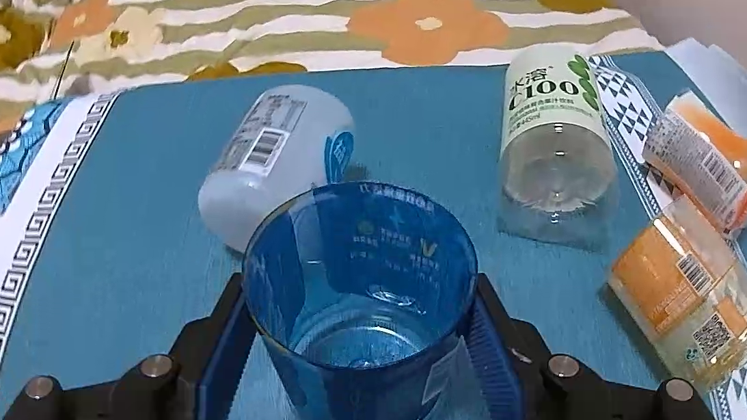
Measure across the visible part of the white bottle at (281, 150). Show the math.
True size ≈ 9.1 cm
Edge pixels: (199, 214), (343, 102)
Size in the image = √((343 - 199)² + (214 - 102)²) = 182 px
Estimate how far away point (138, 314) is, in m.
0.19
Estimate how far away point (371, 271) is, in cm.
14.1
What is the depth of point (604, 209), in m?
0.22
